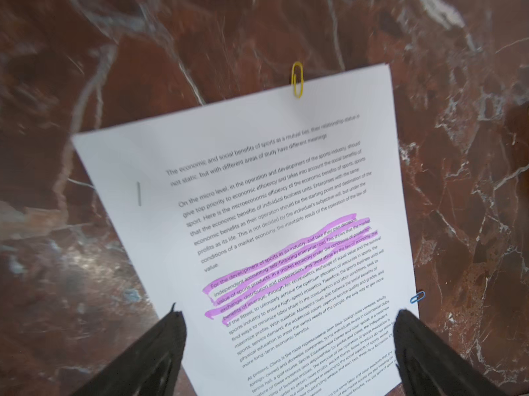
Relative to where the gripper currently aims, the gold paperclip at x=298, y=63 lies 0 in to the right and 4 in up.
Along where the gripper points, the separation between its tips and the gold paperclip at x=298, y=63 is 5 in.
Depth-wise, along the approach, the blue paperclip at x=419, y=296 lies in front of the fingers by 4 in.
Seen from the wrist camera, the blue paperclip at x=419, y=296 is offset from the fingertips by 6 in to the right.
